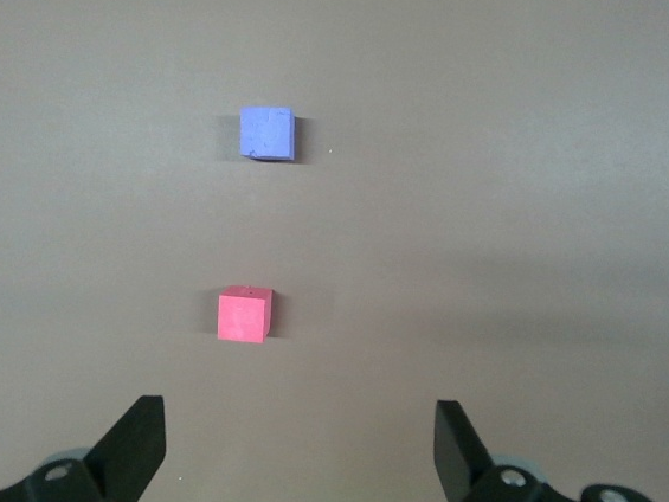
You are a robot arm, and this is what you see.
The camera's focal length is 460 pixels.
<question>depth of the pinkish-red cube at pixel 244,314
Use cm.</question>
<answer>approx. 58.7 cm</answer>
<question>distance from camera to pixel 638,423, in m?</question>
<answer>approx. 0.661 m</answer>
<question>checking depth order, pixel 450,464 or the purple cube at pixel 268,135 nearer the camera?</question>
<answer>pixel 450,464</answer>
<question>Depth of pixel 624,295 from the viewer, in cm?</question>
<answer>approx. 63.7 cm</answer>
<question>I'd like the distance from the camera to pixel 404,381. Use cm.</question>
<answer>approx. 65.7 cm</answer>
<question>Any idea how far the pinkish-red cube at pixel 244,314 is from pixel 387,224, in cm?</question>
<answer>approx. 22.6 cm</answer>
